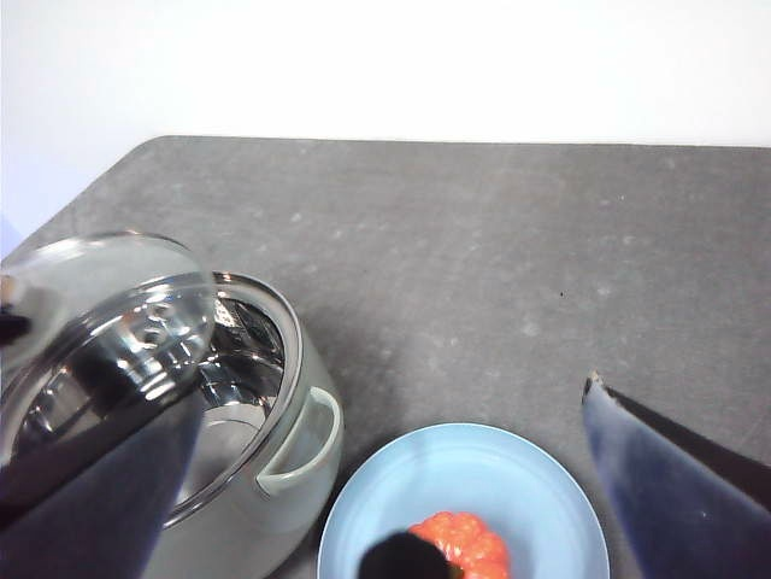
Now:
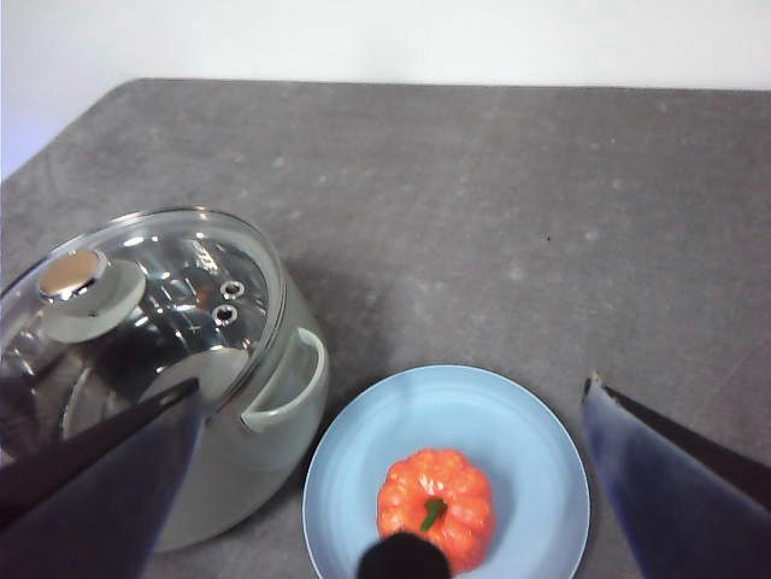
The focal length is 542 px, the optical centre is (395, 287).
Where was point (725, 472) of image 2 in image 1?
on the gripper
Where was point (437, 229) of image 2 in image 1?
[451, 284]
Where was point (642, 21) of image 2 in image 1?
[648, 83]
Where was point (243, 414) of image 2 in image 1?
[260, 476]
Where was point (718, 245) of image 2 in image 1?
[731, 302]
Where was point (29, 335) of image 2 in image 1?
[50, 392]
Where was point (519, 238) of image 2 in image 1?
[532, 293]
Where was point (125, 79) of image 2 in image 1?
[151, 136]
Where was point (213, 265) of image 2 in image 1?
[232, 324]
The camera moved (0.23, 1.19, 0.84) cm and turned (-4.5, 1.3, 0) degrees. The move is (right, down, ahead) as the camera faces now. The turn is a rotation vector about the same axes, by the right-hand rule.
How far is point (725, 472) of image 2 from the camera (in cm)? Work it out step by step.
Match in image 1: it moves with the camera, so can't triangulate
Depth ≈ 8.8 cm
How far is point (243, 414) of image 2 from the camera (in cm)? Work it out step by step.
Match in image 1: (260, 476)
Lens distortion: small
Without the rotation = (260, 476) rotated by (4.5, -1.3, 0) degrees = (250, 430)
Shift in y = 430 − 414 = 16 px
Pixels from centre = 430 − 287 = 143 px
Depth = (focal length × move down − pixels from centre × move ahead) / shift = (542 × 1.19 − 143 × 0.84) / 16 = (644.98 − 120.12) / 16 = 524.86 / 16 = 32.8 cm
